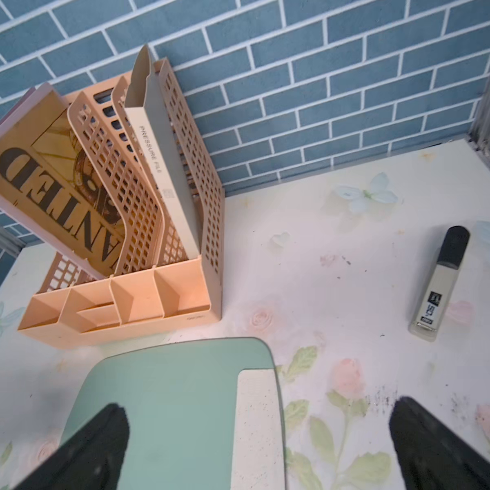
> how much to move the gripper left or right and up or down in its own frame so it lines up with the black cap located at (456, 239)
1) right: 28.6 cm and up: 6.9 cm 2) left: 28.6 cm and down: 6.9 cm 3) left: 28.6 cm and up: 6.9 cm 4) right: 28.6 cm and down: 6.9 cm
4) right: 28.6 cm and down: 6.9 cm
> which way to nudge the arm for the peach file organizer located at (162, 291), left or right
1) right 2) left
2) left
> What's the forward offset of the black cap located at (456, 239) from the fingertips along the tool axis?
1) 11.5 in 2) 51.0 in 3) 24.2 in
1) 11.5 in
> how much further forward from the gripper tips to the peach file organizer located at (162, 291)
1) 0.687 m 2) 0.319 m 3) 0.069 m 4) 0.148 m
2) 0.319 m
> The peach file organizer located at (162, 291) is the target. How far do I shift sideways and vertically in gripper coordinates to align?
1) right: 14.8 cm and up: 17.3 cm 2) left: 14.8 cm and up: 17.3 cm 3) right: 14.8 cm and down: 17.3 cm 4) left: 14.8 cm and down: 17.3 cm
4) left: 14.8 cm and down: 17.3 cm
